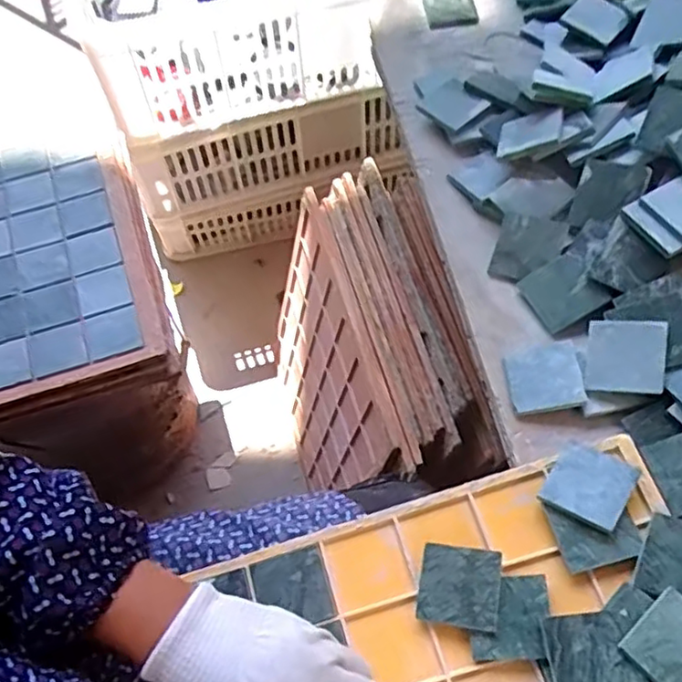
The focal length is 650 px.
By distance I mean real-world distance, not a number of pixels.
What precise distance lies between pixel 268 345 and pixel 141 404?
30.7 cm

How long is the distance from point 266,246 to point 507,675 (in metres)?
0.810

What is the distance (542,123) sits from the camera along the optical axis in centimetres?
53.0

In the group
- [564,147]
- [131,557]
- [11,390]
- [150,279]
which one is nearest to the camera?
[131,557]

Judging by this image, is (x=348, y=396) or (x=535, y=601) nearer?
(x=535, y=601)

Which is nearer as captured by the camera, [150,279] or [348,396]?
[150,279]

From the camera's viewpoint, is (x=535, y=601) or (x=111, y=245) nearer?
(x=535, y=601)

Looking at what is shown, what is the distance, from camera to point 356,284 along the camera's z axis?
0.687 m

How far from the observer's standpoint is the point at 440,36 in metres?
0.639

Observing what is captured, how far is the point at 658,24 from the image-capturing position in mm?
560

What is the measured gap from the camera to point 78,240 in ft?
2.079

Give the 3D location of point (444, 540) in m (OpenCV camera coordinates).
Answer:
(0.068, 0.133, 0.414)

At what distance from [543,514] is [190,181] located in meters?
0.661

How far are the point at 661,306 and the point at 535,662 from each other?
0.827 feet

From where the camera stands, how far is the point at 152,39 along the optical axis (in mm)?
731

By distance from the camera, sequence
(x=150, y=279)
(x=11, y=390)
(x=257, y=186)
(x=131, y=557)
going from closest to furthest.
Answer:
(x=131, y=557)
(x=11, y=390)
(x=150, y=279)
(x=257, y=186)

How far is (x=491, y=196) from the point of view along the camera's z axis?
53.5 centimetres

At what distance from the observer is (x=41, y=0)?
1.023 meters

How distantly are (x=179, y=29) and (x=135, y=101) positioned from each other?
0.295ft

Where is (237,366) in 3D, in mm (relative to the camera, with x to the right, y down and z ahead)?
(-161, 43, 1007)

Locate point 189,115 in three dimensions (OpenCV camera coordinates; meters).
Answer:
(-0.176, -0.256, 0.789)

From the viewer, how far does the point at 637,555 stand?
38.3 centimetres

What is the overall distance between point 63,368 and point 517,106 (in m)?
0.450
